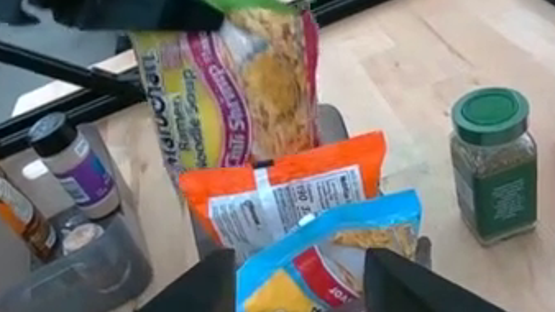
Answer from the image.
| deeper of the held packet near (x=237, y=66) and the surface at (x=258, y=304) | The held packet near (x=237, y=66). |
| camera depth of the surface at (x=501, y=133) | 327 mm. |
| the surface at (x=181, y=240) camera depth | 497 mm. |
